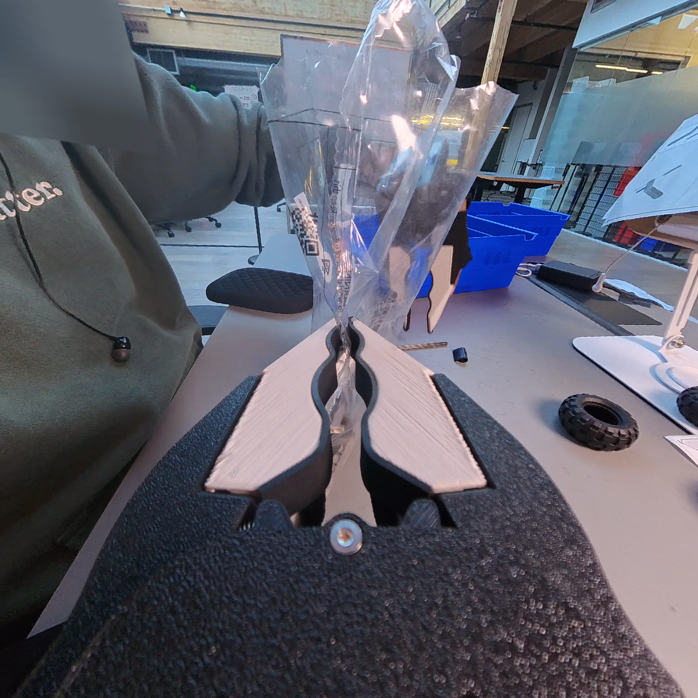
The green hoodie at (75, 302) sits 23 cm from the camera.
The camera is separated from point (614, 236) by 421 cm.
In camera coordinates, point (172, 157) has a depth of 34 cm.
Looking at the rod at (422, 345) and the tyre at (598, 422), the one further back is the rod.
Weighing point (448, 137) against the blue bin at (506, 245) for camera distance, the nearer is point (448, 137).
